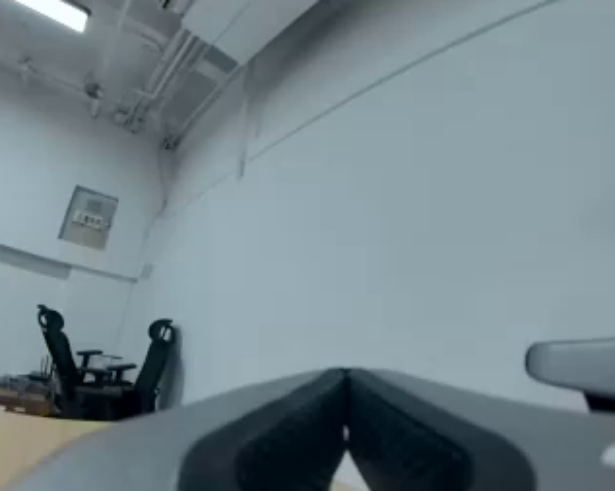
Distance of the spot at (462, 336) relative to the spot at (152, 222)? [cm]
~308.0 cm.
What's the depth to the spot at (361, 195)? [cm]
~98.0 cm.
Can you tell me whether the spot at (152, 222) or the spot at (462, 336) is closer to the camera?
The spot at (462, 336).
